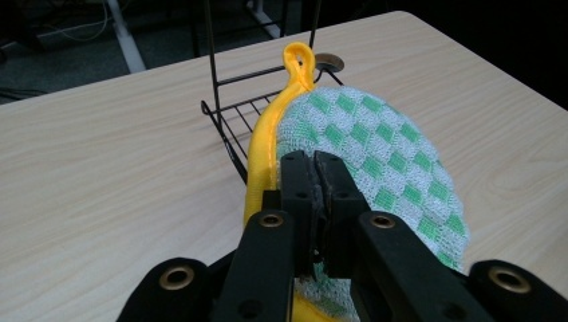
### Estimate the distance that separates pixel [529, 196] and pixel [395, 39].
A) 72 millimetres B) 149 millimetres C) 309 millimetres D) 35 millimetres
C

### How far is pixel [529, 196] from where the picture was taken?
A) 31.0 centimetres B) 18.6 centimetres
A

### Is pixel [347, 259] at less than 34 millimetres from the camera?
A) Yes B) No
B

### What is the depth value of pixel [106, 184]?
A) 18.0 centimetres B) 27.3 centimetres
B

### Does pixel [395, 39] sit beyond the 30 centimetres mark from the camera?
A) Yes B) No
A

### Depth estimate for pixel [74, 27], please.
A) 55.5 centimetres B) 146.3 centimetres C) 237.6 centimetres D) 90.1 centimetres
B

